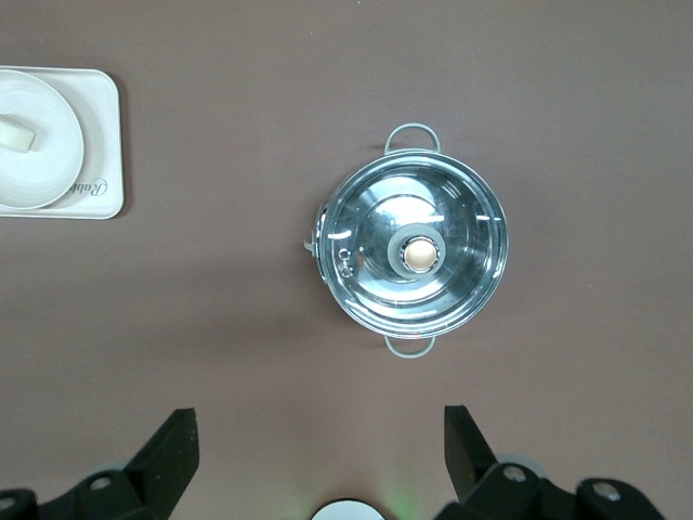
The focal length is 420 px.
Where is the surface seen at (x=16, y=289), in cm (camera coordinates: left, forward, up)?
(53.8, 67.2, -4.5)

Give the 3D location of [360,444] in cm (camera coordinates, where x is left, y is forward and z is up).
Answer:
(-1.9, 71.7, -31.4)

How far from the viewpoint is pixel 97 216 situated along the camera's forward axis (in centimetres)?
65.1

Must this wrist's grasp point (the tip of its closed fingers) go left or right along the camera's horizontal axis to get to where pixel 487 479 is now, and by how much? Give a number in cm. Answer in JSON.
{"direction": "right", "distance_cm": 4.6}

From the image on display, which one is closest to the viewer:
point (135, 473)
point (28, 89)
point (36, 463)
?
point (135, 473)

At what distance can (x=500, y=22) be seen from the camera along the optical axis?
0.61 meters

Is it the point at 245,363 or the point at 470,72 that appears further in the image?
the point at 245,363

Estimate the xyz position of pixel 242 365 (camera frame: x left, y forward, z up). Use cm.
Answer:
(17.8, 69.5, -17.3)

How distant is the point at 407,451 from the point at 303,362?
0.24 meters

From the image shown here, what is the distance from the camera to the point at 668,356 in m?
0.69

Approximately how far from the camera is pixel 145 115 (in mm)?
632

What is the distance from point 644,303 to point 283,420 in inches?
24.82

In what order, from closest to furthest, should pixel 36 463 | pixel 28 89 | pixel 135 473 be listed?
pixel 135 473 < pixel 28 89 < pixel 36 463

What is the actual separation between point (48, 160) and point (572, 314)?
2.831 feet

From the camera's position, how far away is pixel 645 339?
690mm

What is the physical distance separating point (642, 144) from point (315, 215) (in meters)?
0.52

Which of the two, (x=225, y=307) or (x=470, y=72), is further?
(x=225, y=307)

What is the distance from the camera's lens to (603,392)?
2.313 ft

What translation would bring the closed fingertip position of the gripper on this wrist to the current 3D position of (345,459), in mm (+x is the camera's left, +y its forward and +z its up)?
(-5, 558, -283)

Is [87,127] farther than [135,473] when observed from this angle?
Yes

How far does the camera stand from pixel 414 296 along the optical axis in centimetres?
61.6

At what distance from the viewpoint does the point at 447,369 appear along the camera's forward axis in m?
0.70

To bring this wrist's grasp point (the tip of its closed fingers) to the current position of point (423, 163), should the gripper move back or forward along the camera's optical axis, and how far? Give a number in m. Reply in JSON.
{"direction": "forward", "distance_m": 0.357}

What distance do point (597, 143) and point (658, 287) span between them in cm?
25.8

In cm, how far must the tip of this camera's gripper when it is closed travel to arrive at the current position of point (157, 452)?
6.3

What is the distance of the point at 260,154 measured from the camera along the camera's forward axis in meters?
0.64

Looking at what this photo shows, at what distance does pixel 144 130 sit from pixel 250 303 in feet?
1.02
